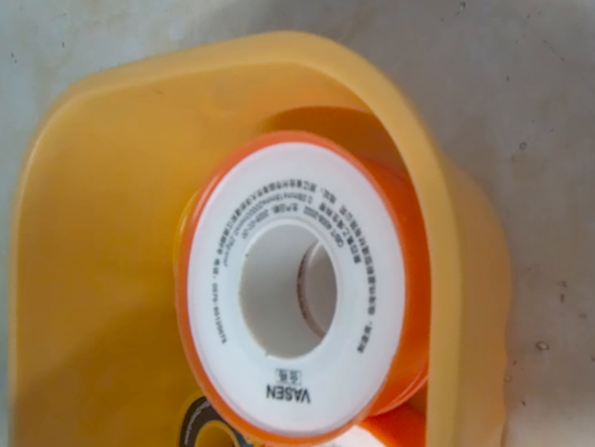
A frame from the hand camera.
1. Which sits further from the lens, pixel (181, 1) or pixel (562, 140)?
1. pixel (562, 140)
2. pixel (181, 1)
2
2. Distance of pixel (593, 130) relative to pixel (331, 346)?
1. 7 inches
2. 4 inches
2
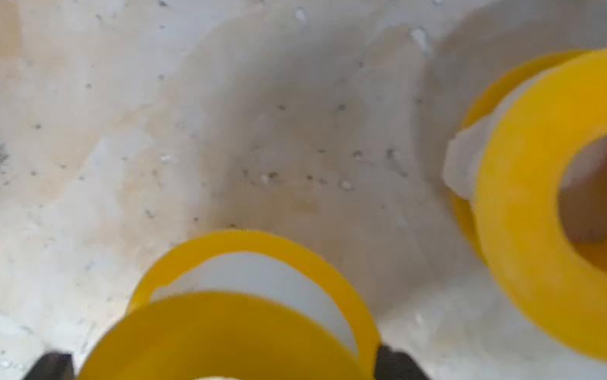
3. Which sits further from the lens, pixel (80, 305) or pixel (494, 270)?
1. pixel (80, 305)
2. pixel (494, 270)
1
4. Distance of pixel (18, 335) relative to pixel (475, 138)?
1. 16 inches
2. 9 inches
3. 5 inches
3
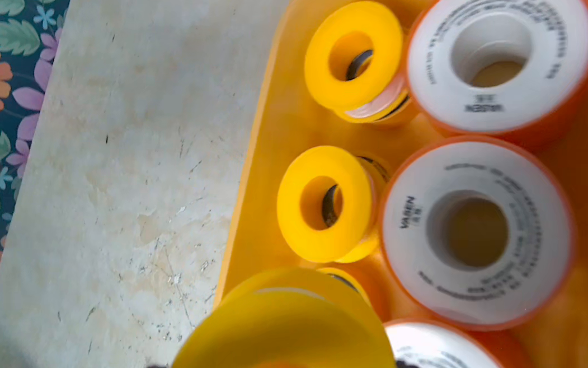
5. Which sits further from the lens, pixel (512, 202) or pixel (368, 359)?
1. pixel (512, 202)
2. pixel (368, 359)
1
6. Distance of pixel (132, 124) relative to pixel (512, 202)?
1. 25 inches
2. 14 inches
2
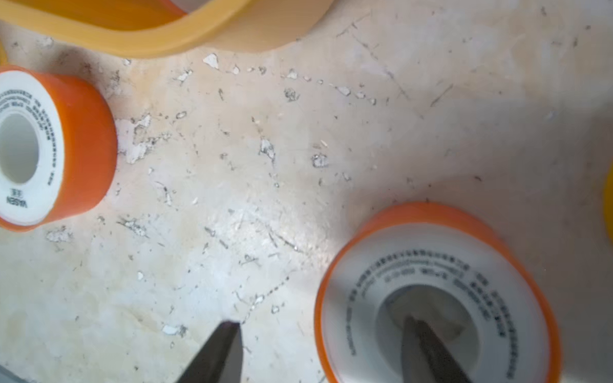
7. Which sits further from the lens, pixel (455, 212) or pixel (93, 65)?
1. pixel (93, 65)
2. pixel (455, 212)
1
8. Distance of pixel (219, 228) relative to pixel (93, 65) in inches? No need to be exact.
4 inches
